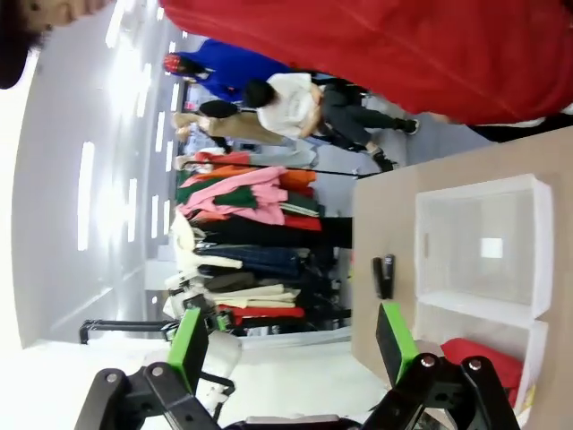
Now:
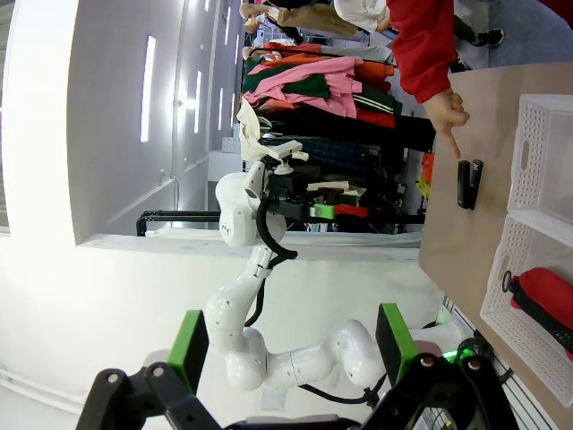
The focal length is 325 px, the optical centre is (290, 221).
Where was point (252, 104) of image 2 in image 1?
[186, 215]
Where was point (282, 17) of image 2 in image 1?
[212, 127]
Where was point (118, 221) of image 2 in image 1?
[61, 328]
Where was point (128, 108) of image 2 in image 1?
[68, 216]
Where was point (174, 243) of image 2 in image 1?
[117, 352]
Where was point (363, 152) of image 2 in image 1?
[293, 256]
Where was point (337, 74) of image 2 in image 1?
[263, 185]
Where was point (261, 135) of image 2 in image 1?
[195, 246]
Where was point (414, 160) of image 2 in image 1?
[344, 257]
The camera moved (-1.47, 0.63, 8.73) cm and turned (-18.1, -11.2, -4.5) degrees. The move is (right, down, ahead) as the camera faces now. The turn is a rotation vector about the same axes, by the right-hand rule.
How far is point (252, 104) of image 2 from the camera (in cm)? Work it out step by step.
In image 1: (186, 215)
Lens distortion: small
Corrected for the turn = (186, 215) rotated by (18.1, 11.2, 4.5) degrees = (254, 104)
Parallax in x = 254 − 252 = 2 px, too small to triangulate
Estimated depth ≈ 179.3 cm
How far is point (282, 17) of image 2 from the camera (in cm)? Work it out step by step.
In image 1: (212, 127)
Lens distortion: too large to triangulate
Estimated depth ≈ 265.2 cm
